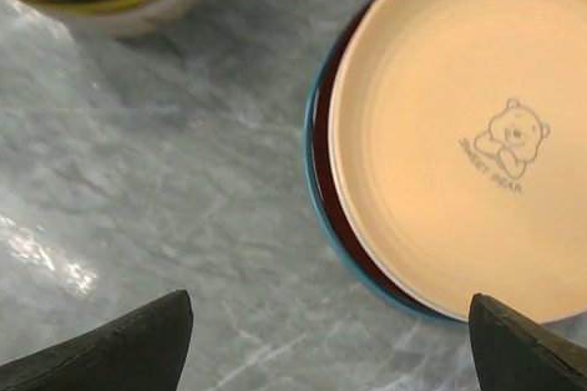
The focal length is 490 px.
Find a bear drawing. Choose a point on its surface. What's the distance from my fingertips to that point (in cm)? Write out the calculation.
Where the fingertips would meet: pixel (326, 306), depth: about 14.9 cm
Bear drawing: pixel (511, 141), depth: about 28.0 cm
Ahead = object depth - fingertip depth = 28.0 - 14.9 = 13.1 cm
Right of the fingertips: about 10.1 cm
Down from the fingertips: about -7.8 cm
Distance = sqrt(ahead^2 + right^2 + down^2) = sqrt(13.1^2 + 10.1^2 + (-7.8)^2) = 18.3 cm
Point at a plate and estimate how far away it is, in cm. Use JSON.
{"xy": [519, 111], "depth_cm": 27.9}
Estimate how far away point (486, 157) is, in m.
0.278
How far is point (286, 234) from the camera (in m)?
0.291
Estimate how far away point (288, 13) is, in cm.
28.6
